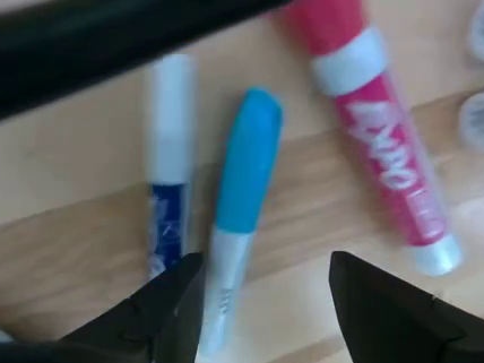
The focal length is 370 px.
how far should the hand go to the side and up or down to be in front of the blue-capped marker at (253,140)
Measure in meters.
Left by 0.006 metres; up by 0.040 metres.
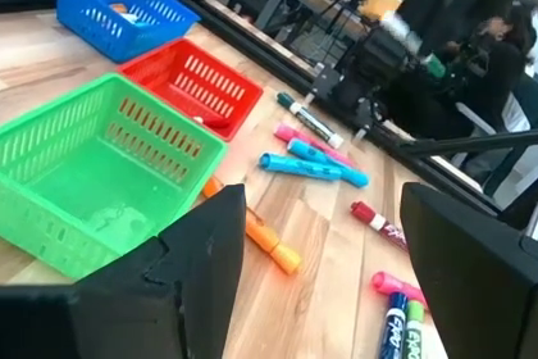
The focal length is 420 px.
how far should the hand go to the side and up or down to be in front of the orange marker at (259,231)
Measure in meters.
Left by 0.037 metres; down by 0.146 metres.
